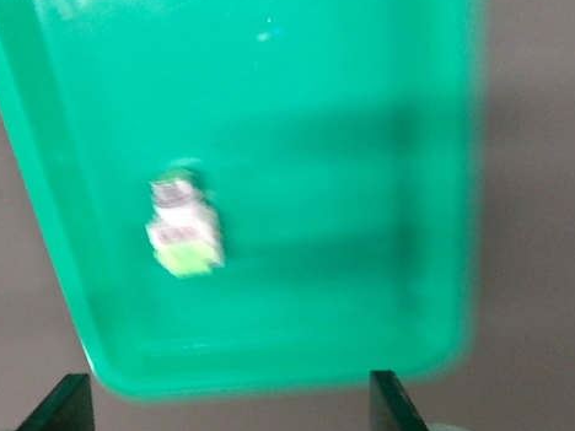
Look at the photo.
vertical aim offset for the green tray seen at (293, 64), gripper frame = up by 0.145 m
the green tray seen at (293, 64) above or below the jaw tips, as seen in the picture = above
